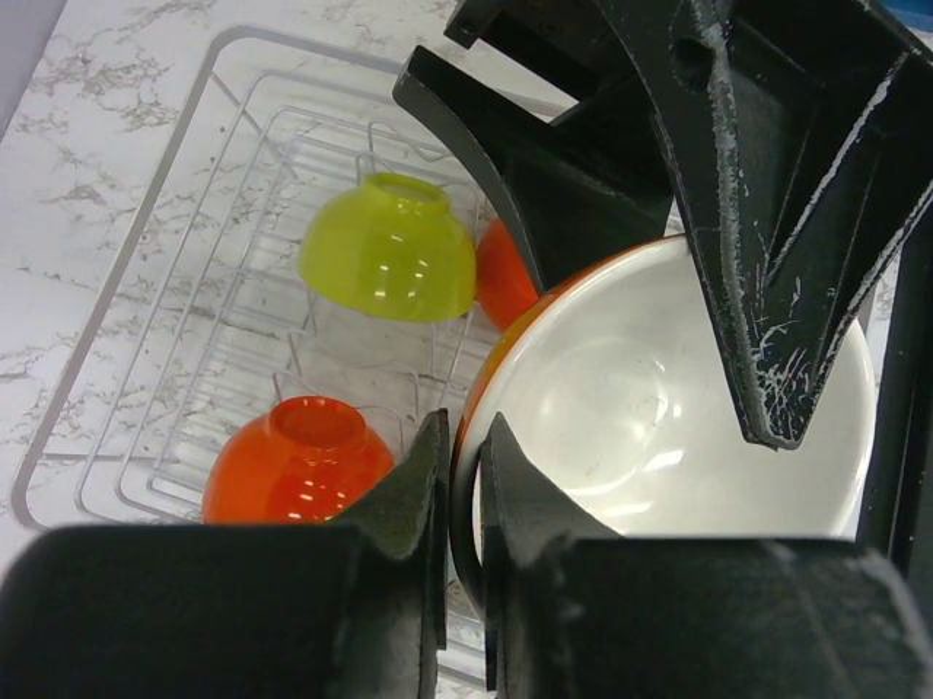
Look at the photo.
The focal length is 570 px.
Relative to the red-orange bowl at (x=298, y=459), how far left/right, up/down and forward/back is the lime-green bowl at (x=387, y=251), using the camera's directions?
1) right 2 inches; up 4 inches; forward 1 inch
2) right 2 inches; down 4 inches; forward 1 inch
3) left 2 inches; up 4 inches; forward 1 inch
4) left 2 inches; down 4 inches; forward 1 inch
1
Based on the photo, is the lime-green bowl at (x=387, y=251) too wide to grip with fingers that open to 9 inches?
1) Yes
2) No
2
